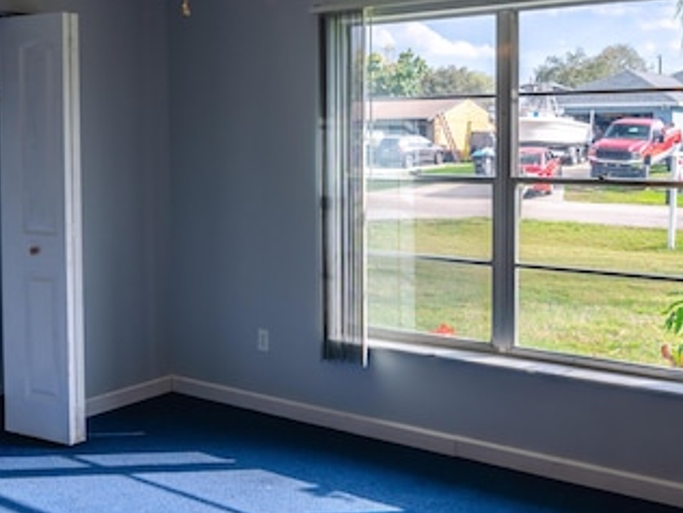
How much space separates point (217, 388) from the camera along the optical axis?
16.7 feet

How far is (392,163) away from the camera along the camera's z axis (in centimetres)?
429

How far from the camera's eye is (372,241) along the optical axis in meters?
4.40

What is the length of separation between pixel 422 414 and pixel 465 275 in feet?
2.29

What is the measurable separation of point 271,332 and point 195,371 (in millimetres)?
688

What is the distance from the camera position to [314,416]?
4625 millimetres

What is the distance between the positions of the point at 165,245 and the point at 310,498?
6.90ft

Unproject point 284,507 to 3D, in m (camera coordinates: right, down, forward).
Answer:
(-0.22, 1.00, 3.63)

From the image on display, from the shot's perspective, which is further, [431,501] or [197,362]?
[197,362]

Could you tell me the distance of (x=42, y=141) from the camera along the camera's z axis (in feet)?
14.4

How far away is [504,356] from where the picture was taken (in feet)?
13.0

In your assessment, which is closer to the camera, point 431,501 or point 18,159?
point 431,501

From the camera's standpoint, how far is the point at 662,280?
3468 mm

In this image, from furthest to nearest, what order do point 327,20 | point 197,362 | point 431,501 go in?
point 197,362 > point 327,20 > point 431,501

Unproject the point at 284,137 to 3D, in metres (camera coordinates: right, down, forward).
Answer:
(-0.30, -0.63, 4.58)

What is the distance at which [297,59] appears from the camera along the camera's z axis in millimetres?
4469

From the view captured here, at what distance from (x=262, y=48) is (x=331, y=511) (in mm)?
2401

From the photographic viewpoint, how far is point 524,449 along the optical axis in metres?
3.86

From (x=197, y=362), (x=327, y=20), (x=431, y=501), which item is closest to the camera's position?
(x=431, y=501)

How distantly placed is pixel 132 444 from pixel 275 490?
0.98 metres

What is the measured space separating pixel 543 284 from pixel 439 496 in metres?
1.01

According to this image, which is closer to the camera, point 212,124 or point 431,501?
point 431,501

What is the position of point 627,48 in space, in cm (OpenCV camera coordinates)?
(120, -87, 343)
